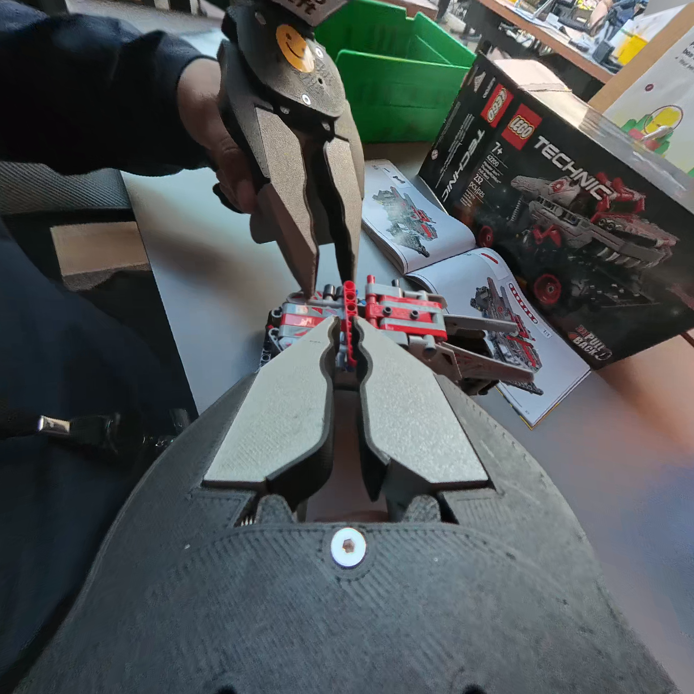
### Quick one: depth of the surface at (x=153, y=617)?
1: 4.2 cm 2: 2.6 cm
1

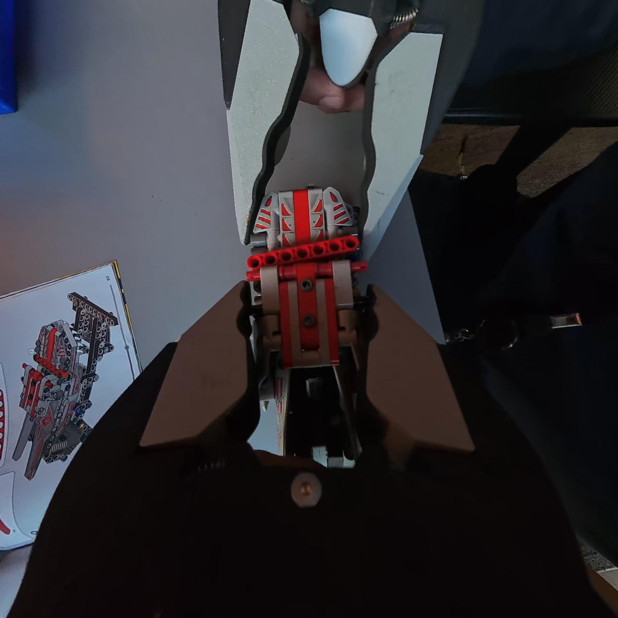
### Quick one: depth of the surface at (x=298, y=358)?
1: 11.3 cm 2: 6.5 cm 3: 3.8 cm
1

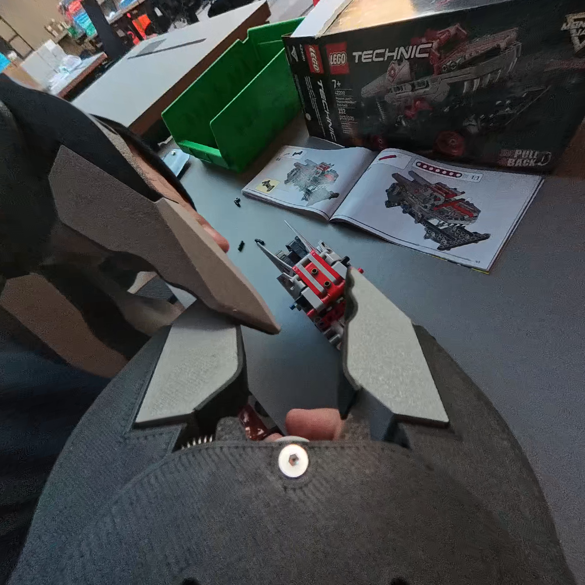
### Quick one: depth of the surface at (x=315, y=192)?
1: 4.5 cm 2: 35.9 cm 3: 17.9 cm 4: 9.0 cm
2

